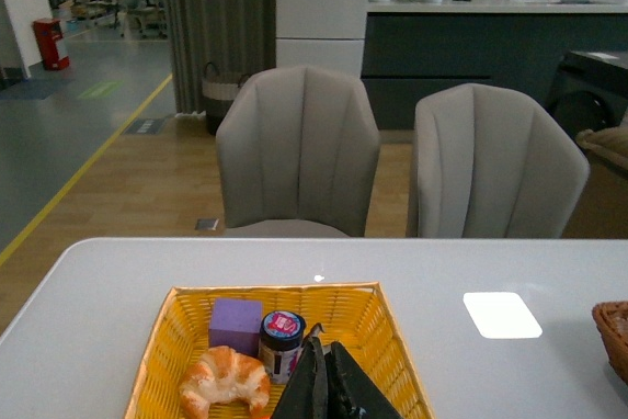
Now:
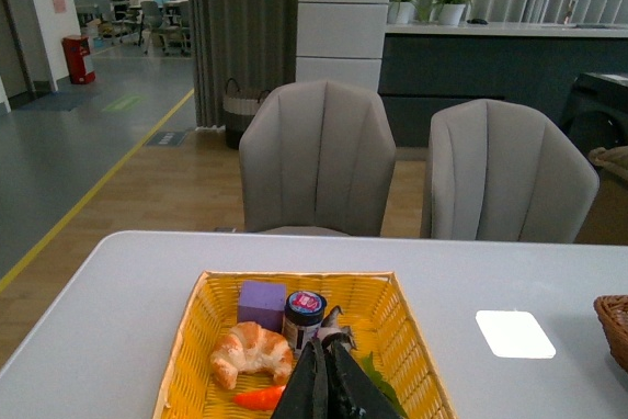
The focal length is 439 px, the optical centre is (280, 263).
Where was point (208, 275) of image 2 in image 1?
[178, 292]
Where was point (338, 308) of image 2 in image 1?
[318, 326]
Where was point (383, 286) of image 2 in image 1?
[367, 298]
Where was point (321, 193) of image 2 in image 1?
[303, 186]
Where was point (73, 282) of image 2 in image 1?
[35, 298]
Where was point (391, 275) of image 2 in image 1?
[376, 286]
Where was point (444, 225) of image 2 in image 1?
[431, 219]
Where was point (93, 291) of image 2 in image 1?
[56, 308]
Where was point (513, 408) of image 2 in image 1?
out of view
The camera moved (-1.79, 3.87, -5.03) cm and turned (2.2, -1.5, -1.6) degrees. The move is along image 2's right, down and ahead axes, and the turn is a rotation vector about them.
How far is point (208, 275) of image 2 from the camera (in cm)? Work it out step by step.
Match in image 1: (178, 292)
Lens distortion: small
With the camera's turn undone = (178, 292) rotated by (-2.2, 1.5, 1.6) degrees = (189, 306)
Shift in y = 306 − 275 = 31 px
Pixels from centre = 306 − 263 = 43 px
Depth = (focal length × move down − pixels from centre × move ahead) ÷ shift = (439 × 3.87 − 43 × (-5.03)) ÷ 31 = (1698.93 − (-216.29)) ÷ 31 = 1915.22 ÷ 31 = 61.8 cm
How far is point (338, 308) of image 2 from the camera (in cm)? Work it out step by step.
Match in image 1: (318, 326)
Lens distortion: small
With the camera's turn undone = (318, 326) rotated by (-2.2, 1.5, 1.6) degrees = (328, 345)
Shift in y = 345 − 308 = 37 px
Pixels from centre = 345 − 263 = 82 px
Depth = (focal length × move down − pixels from centre × move ahead) ÷ shift = (439 × 3.87 − 82 × (-5.03)) ÷ 37 = (1698.93 − (-412.46)) ÷ 37 = 2111.39 ÷ 37 = 57.1 cm
